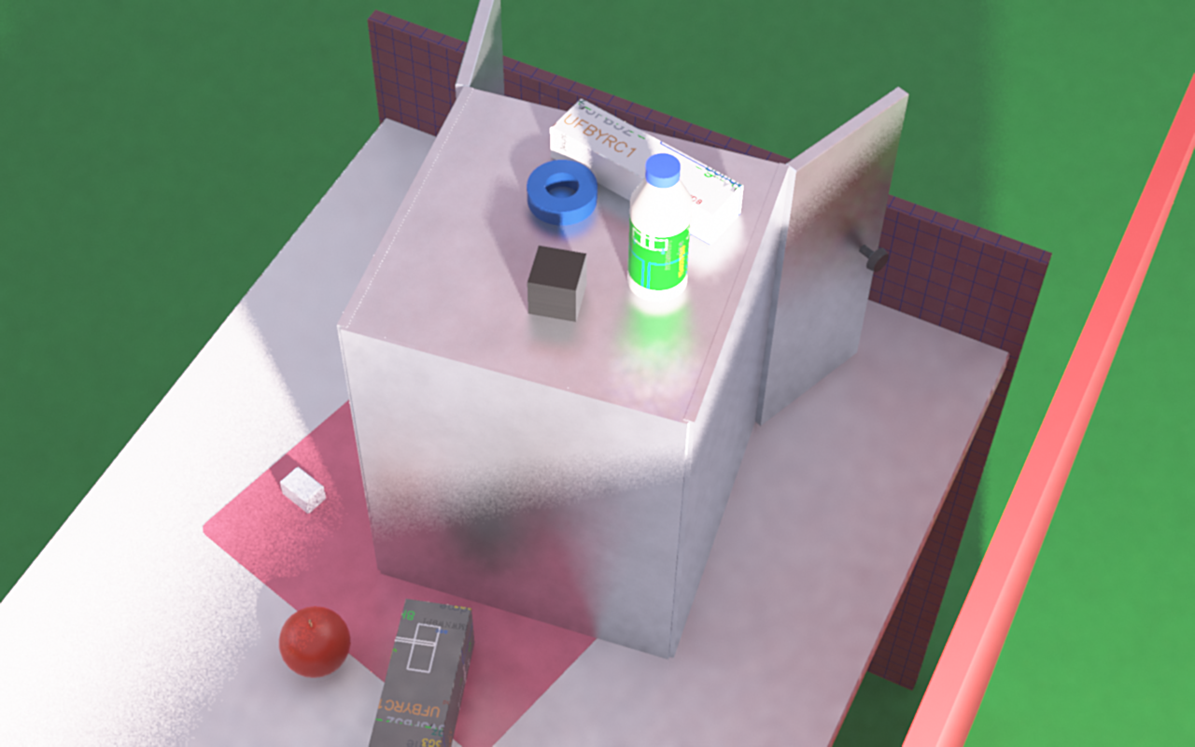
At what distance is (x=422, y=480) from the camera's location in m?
1.803

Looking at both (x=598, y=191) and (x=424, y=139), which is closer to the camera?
(x=598, y=191)

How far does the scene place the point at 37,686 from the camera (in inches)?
74.84

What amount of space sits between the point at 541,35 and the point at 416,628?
6.839ft

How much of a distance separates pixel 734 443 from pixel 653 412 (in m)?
0.369

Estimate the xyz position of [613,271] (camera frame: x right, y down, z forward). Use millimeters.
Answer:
(15, -93, 1689)

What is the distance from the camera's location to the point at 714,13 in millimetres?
3764

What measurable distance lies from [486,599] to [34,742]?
0.479 m

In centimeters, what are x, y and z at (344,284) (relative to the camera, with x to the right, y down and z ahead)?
(-30.5, -10.7, 222.6)

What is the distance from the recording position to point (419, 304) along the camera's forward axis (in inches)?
65.46

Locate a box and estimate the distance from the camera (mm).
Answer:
[625,164], 1712 mm

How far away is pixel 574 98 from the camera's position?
2196 mm

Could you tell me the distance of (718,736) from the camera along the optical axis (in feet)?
6.152

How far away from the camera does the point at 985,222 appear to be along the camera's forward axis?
3.430 meters

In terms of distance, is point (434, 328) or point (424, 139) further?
point (424, 139)

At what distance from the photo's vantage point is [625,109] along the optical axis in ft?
7.139

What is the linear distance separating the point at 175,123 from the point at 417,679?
2.008 m

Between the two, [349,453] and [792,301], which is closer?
[792,301]
